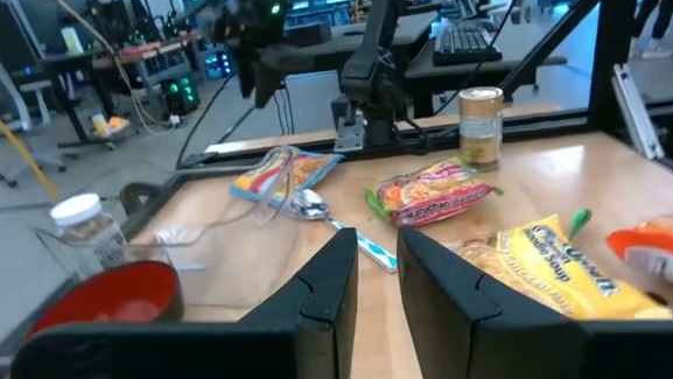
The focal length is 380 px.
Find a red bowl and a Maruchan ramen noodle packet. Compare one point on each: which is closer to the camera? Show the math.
Red bowl: at (132, 293), depth ≈ 34.5 cm
Maruchan ramen noodle packet: at (430, 194), depth ≈ 44.0 cm
Compare the depths: 34.5 < 44.0
Closer: red bowl
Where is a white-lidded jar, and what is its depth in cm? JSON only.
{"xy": [91, 234], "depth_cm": 38.4}
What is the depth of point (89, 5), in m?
3.832
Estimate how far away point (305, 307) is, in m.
0.062
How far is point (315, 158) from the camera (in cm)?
61.1
